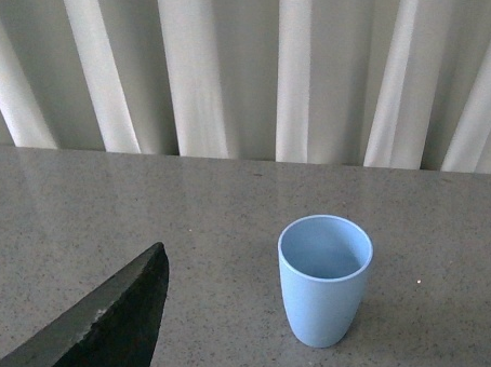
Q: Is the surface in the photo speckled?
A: Yes, the grey surface has small dark speckles.
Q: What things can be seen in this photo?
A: A light blue cup, a speckled grey surface, a pale curtain behind it, and part of a black gripper.
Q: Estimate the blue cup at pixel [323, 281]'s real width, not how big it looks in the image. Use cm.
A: approximately 6.8cm
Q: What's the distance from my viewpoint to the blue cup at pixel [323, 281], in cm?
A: approximately 32.1cm
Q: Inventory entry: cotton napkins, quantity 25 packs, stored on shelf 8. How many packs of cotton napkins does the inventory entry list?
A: 25 packs
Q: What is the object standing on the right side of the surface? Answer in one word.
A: Cup
